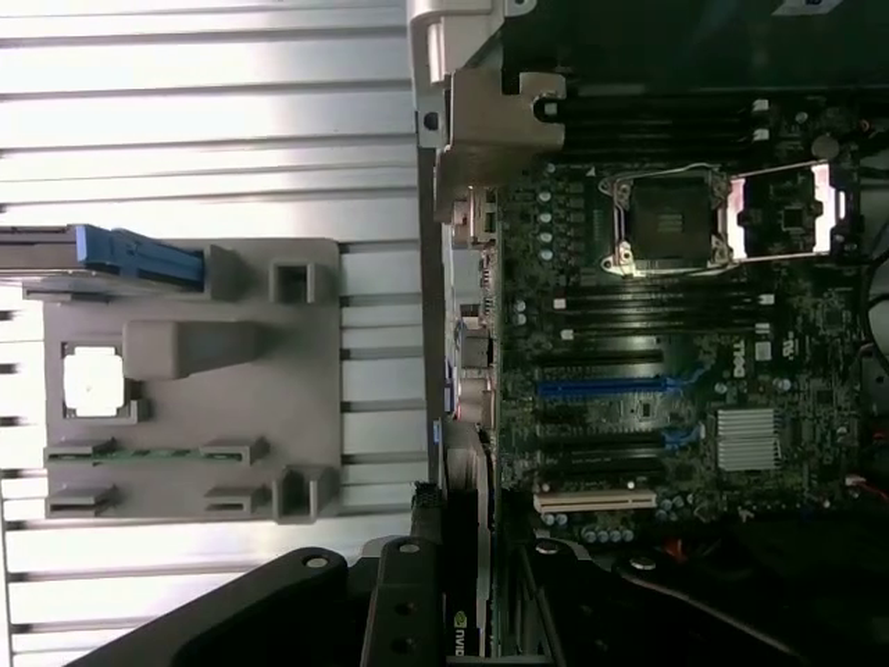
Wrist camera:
Query: After exchanging the two side halves of this picture, would the left half contain the processor socket?
Result: yes
Query: If I pad the canvas so the processor socket ends up centred, which side needs no padding, left or right?
Result: left
Query: For the square processor chip at (96, 384) to be deleted by the crop, which half of the frame should be trimmed off, left or right?
Result: left
Query: Cutting away the image from the bottom up, is the processor socket gone before the square processor chip at (96, 384)?
Result: no
